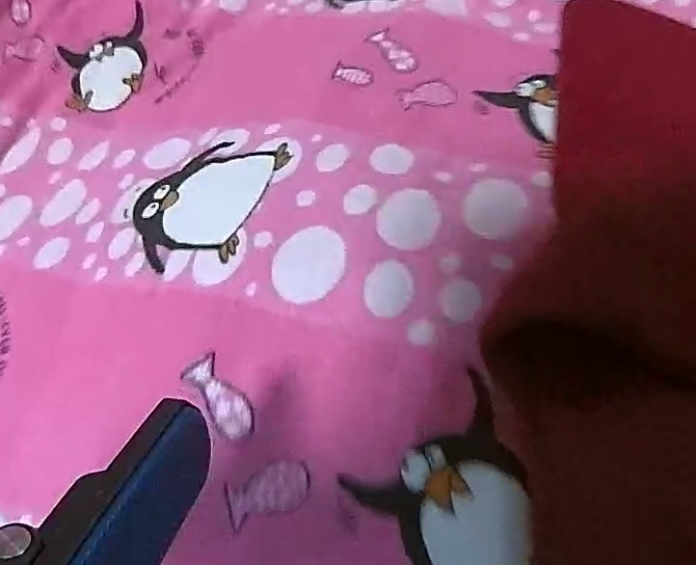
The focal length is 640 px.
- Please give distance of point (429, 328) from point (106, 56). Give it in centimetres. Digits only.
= 19.2
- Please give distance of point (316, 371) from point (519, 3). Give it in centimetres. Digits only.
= 17.7
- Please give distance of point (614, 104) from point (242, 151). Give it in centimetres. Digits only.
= 11.8
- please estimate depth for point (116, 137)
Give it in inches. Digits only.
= 9.2
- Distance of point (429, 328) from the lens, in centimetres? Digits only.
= 16.1
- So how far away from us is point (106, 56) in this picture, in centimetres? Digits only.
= 25.4
